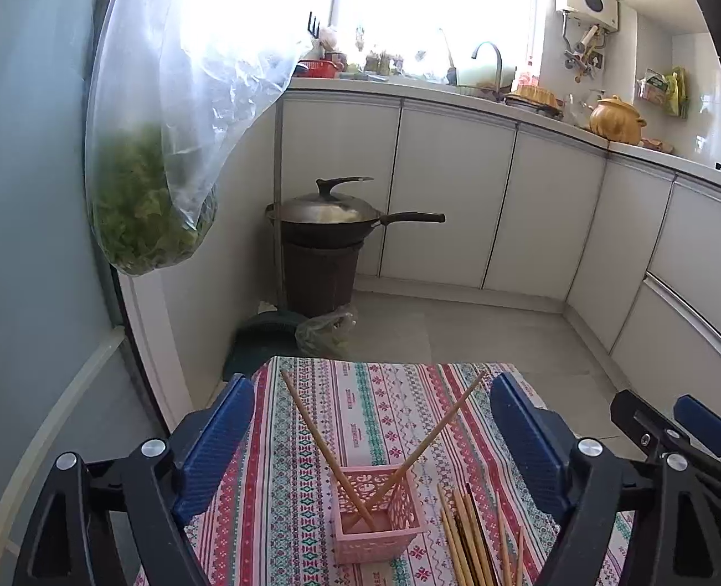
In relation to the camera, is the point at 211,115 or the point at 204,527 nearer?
the point at 211,115

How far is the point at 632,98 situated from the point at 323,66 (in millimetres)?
1416

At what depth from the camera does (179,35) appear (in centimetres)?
14.4

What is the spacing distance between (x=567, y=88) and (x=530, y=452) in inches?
75.56

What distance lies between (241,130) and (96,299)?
22.3 cm

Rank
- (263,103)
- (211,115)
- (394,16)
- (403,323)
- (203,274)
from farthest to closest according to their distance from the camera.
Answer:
(394,16)
(403,323)
(203,274)
(263,103)
(211,115)

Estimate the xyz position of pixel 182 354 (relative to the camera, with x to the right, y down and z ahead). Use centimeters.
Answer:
(-37.0, 12.7, 63.3)

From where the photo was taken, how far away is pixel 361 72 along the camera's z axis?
1.409 meters

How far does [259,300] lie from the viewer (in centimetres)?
114.1

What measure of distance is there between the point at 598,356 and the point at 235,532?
125.6 centimetres

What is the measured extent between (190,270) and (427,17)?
1.669 metres

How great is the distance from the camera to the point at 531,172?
105.0 centimetres

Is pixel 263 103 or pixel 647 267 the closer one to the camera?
pixel 263 103

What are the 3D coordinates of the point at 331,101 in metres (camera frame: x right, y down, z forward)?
(-0.101, -0.628, 0.995)

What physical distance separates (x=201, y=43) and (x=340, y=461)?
45.4 centimetres

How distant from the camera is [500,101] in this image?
4.132 ft

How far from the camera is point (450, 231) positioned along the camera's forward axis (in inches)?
46.54

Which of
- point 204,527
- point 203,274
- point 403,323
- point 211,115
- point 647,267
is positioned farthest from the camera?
point 403,323

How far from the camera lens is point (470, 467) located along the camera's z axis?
0.397m

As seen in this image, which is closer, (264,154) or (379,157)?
(264,154)

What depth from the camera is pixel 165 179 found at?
0.170 m

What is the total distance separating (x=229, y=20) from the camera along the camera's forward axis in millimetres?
173

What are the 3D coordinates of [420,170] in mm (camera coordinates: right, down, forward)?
(198, -412, 1087)
